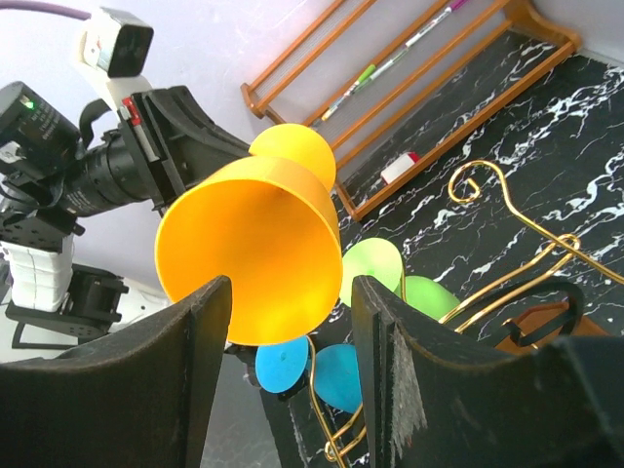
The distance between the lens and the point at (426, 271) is 648 mm.
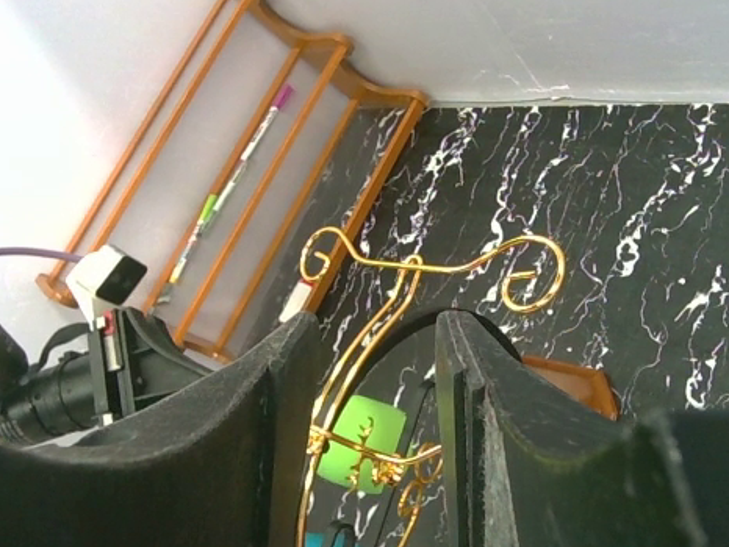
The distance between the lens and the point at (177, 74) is 860 mm.
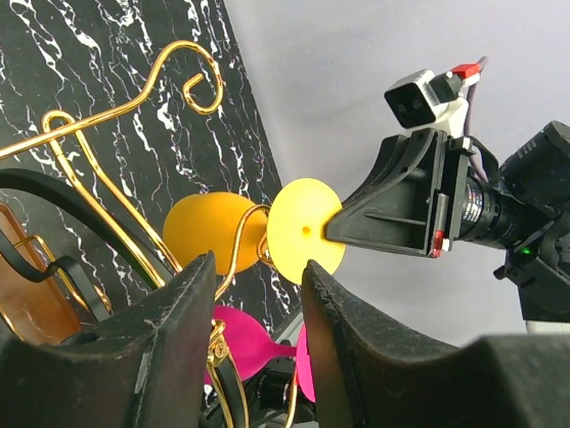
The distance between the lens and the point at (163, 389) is 73 mm.
